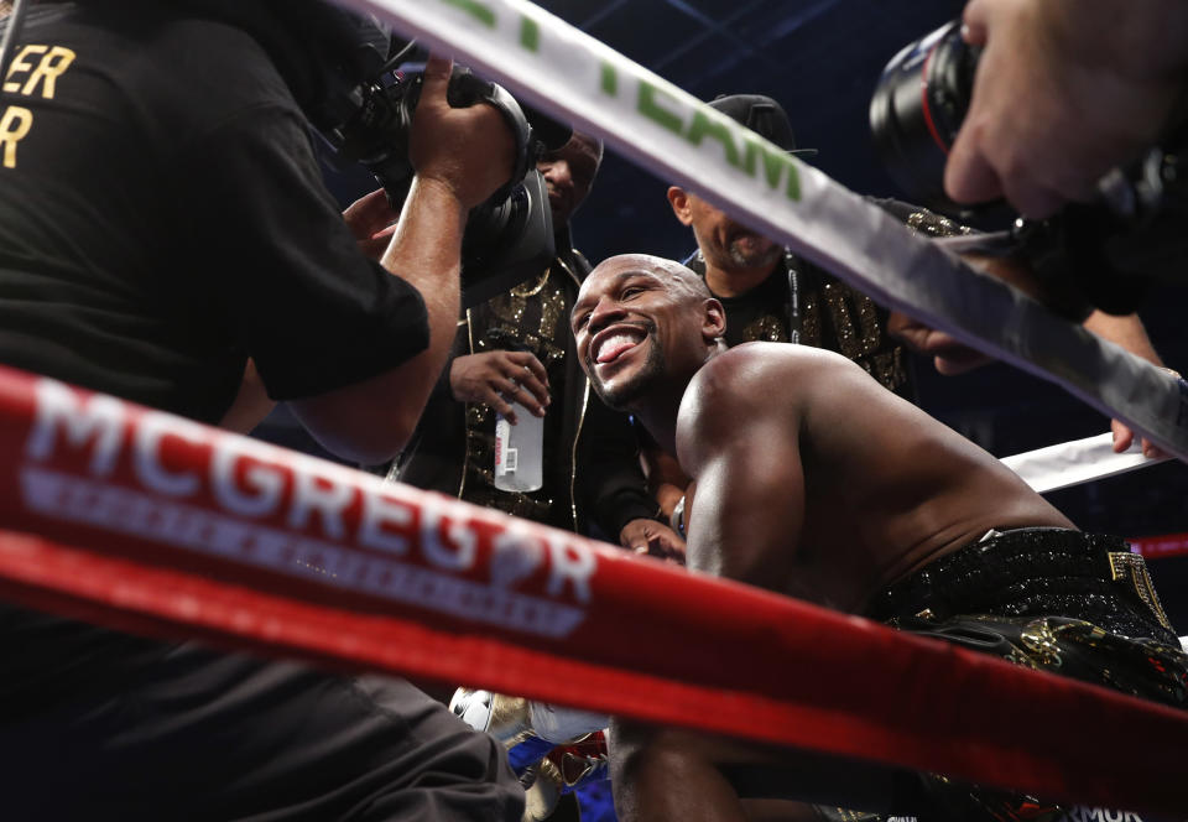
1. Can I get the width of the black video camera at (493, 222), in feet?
0.6 feet.
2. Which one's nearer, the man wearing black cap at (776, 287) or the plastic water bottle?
The plastic water bottle.
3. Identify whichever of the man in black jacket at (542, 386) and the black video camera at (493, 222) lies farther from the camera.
The man in black jacket.
